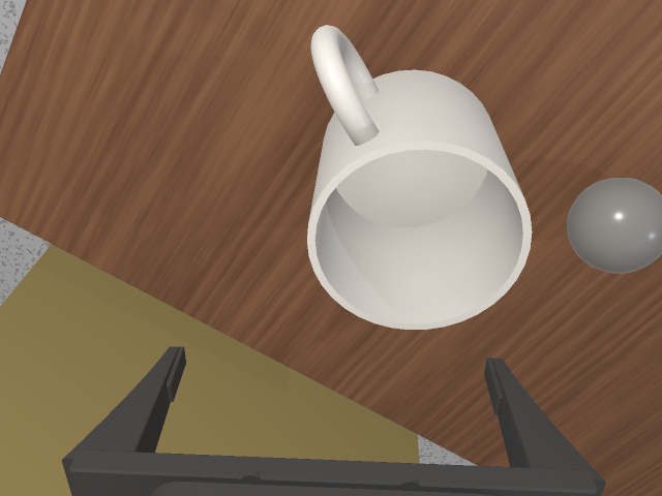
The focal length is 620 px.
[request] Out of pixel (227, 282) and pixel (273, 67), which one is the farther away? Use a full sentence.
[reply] Measured from the camera, the farther of pixel (227, 282) and pixel (273, 67) is pixel (227, 282).
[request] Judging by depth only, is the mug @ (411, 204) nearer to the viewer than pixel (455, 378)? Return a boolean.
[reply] True
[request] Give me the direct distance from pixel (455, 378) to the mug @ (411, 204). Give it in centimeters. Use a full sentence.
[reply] The segment joining pixel (455, 378) and the mug @ (411, 204) has a length of 12.2 centimeters.
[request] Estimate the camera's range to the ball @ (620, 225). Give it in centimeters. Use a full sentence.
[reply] The scene depth at the ball @ (620, 225) is 26.0 centimeters.
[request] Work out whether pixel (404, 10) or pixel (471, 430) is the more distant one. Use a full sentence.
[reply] Between pixel (404, 10) and pixel (471, 430), the object deeper in the scene is pixel (471, 430).
